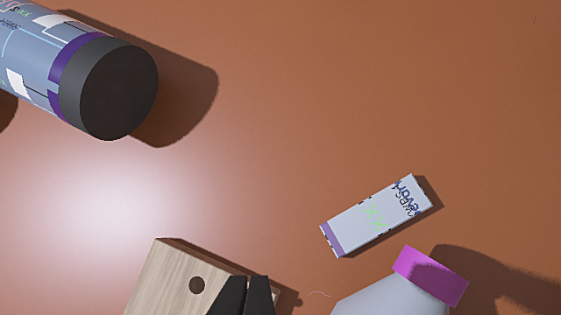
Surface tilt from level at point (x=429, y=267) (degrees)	19
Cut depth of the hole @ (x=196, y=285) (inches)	0.4
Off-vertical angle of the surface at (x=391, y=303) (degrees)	45
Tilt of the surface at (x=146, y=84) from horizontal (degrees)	90
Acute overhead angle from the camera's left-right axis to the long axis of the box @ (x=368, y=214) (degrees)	29
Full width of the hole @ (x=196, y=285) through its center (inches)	0.4
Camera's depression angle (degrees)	75
